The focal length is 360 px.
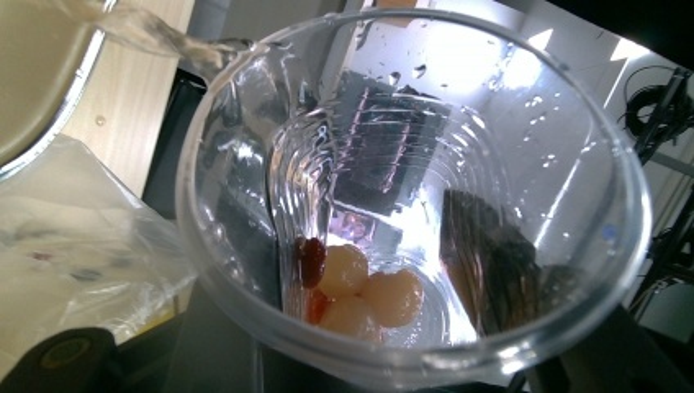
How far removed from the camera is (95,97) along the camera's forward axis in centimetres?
30.8

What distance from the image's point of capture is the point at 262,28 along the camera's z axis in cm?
150.9

